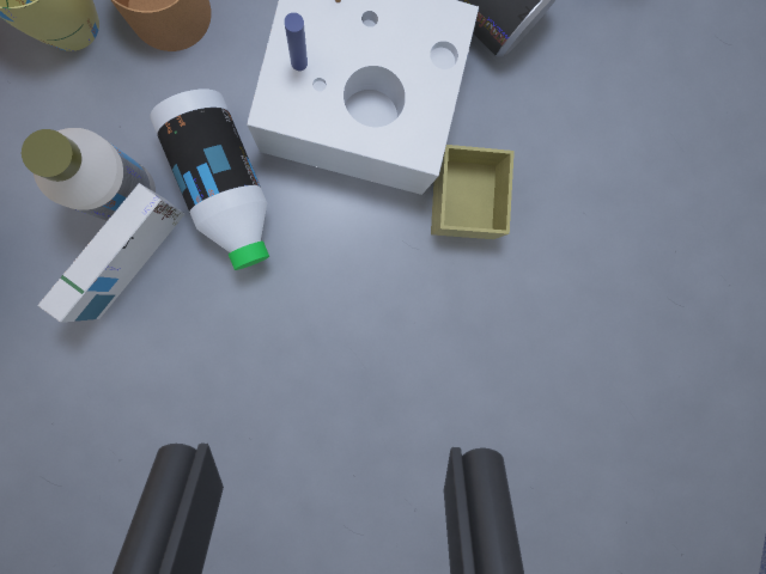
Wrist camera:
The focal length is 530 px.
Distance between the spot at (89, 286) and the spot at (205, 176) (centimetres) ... 11.5 centimeters
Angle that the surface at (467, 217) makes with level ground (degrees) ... 0°
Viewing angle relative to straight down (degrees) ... 6°
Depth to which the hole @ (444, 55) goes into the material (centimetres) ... 1.0 centimeters
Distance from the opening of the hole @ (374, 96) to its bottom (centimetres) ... 4.6 centimeters
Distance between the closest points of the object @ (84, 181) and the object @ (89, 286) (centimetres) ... 0.5 centimeters
